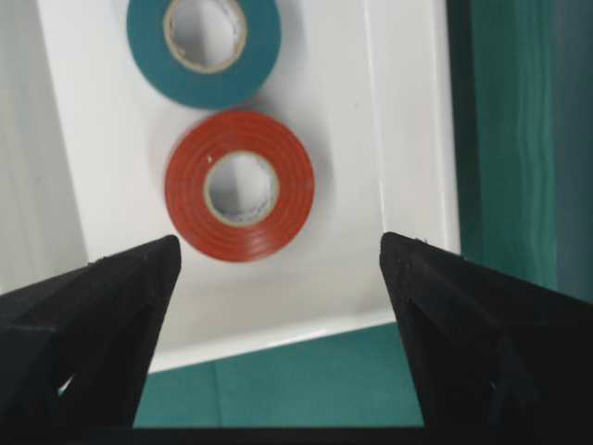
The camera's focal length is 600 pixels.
(1) Point to the red tape, then give the depth in centimeters.
Solution: (x=240, y=187), 30.5 centimeters
(2) Please compute the straight-line distance between point (x=546, y=351) and point (x=195, y=167). (in centimeters)
Solution: Roughly 22.5 centimeters in a straight line.
